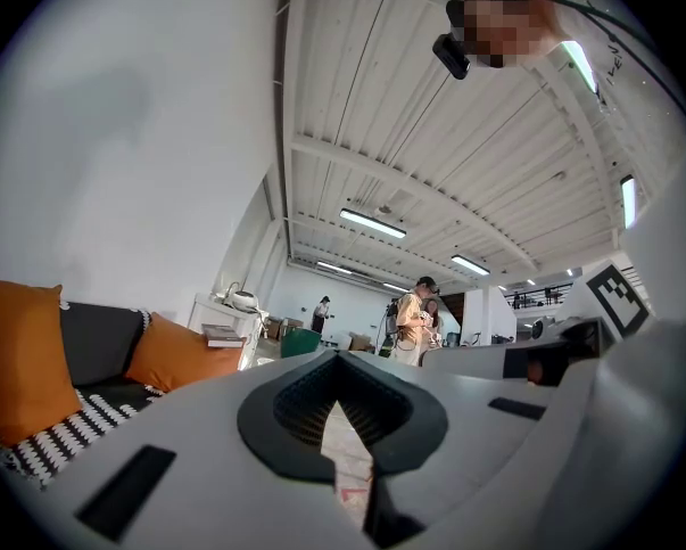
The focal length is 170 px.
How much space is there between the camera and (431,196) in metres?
2.088

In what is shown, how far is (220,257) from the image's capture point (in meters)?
1.440

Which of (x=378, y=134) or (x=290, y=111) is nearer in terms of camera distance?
(x=290, y=111)

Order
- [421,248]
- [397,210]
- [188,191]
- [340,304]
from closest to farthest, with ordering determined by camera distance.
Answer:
1. [188,191]
2. [397,210]
3. [421,248]
4. [340,304]

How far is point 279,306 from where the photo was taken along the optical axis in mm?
4946

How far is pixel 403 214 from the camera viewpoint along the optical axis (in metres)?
2.877

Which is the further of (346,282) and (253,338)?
(346,282)

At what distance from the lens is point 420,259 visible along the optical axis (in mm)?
4225

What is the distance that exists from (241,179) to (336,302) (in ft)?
14.422

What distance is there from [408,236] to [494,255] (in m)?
2.072

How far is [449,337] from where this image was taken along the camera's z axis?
16.822 ft

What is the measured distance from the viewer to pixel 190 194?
0.791 m

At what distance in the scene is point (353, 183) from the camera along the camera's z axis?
8.148ft

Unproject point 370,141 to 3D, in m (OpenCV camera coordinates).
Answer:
(0.338, -1.587, 1.719)

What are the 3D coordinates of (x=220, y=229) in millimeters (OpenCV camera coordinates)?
(-1092, -400, 1295)

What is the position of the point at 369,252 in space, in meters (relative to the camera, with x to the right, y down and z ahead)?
(0.706, -0.612, 4.560)

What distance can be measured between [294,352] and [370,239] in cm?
290.0

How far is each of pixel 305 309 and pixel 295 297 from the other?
46.6 cm

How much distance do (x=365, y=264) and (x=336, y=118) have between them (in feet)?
13.435

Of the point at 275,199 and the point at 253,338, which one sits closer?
the point at 253,338

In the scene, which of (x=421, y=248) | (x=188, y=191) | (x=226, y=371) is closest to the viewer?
(x=226, y=371)

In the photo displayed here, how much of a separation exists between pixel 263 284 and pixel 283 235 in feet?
4.672

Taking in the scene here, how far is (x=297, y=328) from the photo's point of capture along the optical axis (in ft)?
9.366
